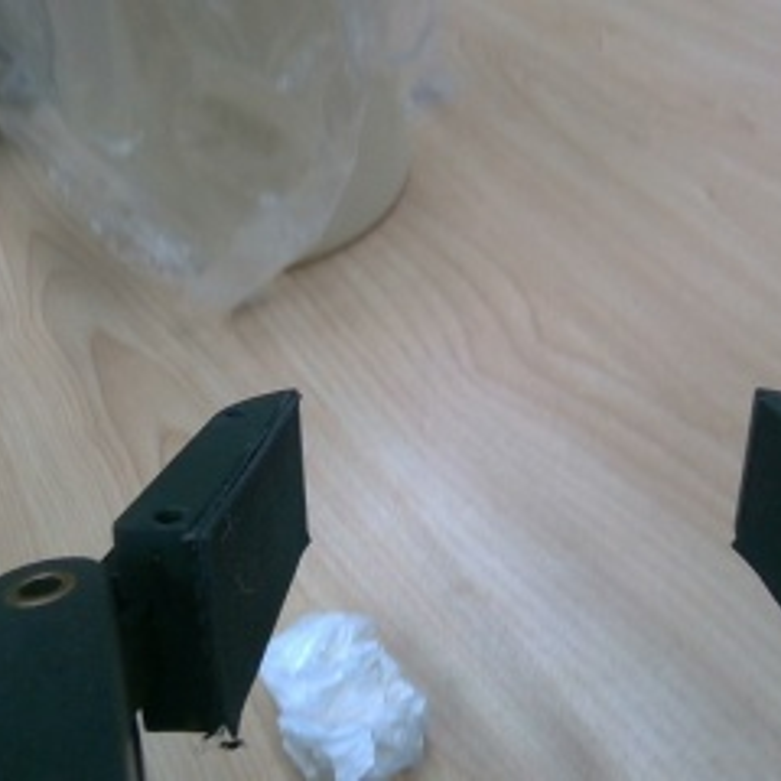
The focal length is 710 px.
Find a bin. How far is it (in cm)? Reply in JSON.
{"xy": [213, 131], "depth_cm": 21.4}
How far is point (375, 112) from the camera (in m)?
0.24
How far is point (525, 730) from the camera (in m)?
0.17
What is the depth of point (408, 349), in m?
0.24
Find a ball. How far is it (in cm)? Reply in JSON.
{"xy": [346, 698], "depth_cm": 15.1}
